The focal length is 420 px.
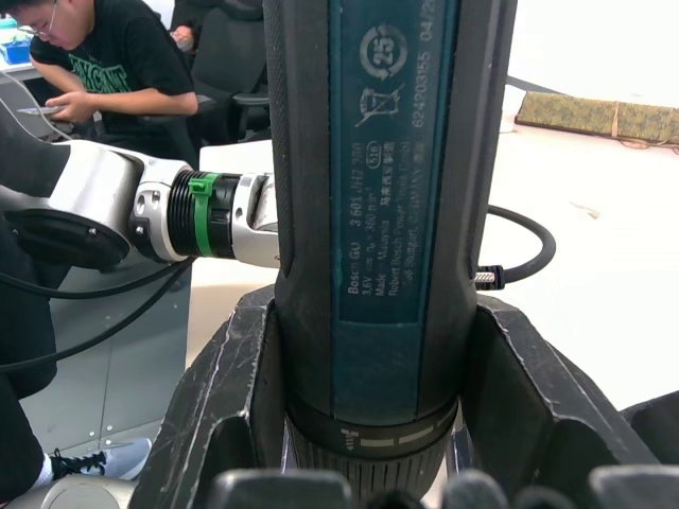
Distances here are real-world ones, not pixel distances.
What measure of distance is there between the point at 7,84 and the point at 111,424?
106.6 centimetres

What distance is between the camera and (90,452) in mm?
1039

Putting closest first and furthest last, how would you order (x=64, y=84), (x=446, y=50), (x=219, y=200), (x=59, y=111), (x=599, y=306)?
(x=446, y=50) → (x=219, y=200) → (x=599, y=306) → (x=59, y=111) → (x=64, y=84)

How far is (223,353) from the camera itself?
64mm

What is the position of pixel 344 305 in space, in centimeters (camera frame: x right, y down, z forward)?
(0.1, 0.8, 6.6)

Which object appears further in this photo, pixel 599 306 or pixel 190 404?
pixel 599 306

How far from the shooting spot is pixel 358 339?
2.68 inches

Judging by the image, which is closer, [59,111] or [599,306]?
[599,306]

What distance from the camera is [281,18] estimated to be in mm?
58

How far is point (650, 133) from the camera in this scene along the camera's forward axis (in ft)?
1.865

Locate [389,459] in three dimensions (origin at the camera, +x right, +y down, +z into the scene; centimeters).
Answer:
(0.9, 3.9, 7.8)

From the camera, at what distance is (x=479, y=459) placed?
0.248ft

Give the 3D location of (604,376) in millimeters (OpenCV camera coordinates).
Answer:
(161, 76, 252)

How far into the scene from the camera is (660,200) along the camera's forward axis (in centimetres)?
43.2

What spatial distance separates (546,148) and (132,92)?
1.189 metres

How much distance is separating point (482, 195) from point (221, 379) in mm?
48

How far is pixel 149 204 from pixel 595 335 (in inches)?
11.83

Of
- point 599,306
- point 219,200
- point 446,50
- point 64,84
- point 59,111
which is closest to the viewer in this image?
point 446,50

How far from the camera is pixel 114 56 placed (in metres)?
1.208

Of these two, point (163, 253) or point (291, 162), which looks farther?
point (163, 253)

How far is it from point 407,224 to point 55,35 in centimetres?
144.5

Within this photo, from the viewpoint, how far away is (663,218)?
15.79 inches
